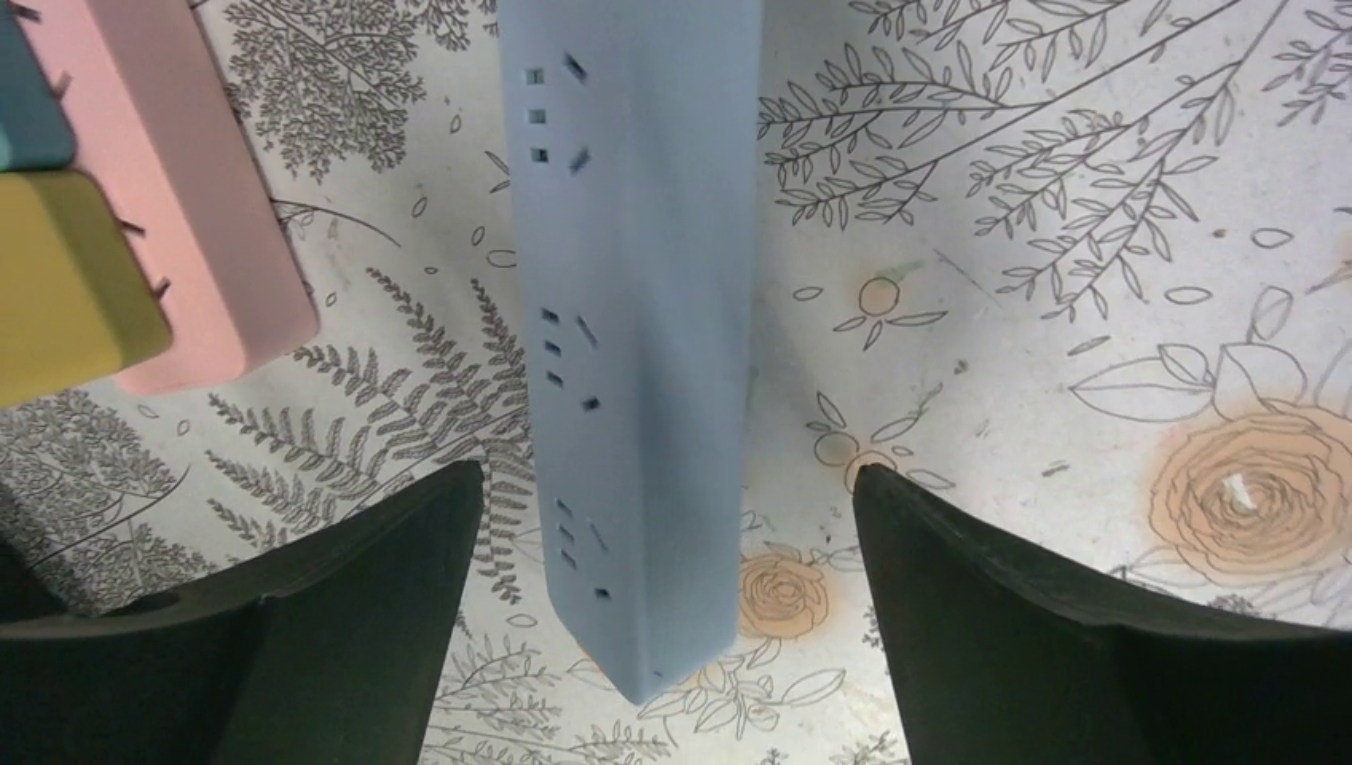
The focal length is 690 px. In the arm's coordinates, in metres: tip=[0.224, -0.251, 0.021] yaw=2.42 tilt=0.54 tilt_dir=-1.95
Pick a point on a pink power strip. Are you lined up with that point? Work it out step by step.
Pink power strip: pixel (120, 48)
Going straight down, the gripper lands at: (669, 476)
Error right in the picture ~ -0.110 m
Error up in the picture ~ 0.086 m
Picture right, in the arm's axes = (cos(yaw), sin(yaw)) = (cos(2.42), sin(2.42)) = (-0.751, 0.661)
Picture up, in the arm's axes = (-sin(yaw), cos(yaw)) = (-0.661, -0.751)
Move = error right * picture right + error up * picture up = -0.110 * (-0.751, 0.661) + 0.086 * (-0.661, -0.751) = (0.026, -0.137) m
Target = tip + move = (0.224, -0.251) + (0.026, -0.137) = (0.250, -0.388) m
Distance to move = sqrt(0.026**2 + (-0.137)**2) = 0.139 m
Lined up (within 0.02 m)? 0.139 >= 0.02, so no
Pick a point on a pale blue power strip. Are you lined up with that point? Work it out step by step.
Pale blue power strip: pixel (632, 72)
Going straight down, the gripper lands at: (669, 476)
Error right in the picture ~ 0.000 m
Error up in the picture ~ 0.079 m
Picture right, in the arm's axes = (cos(yaw), sin(yaw)) = (cos(2.42), sin(2.42)) = (-0.751, 0.661)
Picture up, in the arm's axes = (-sin(yaw), cos(yaw)) = (-0.661, -0.751)
Move = error right * picture right + error up * picture up = 0.000 * (-0.751, 0.661) + 0.079 * (-0.661, -0.751) = (-0.052, -0.059) m
Target = tip + move = (0.224, -0.251) + (-0.052, -0.059) = (0.172, -0.310) m
Distance to move = sqrt((-0.052)**2 + (-0.059)**2) = 0.079 m
Lined up (within 0.02 m)? 0.079 >= 0.02, so no
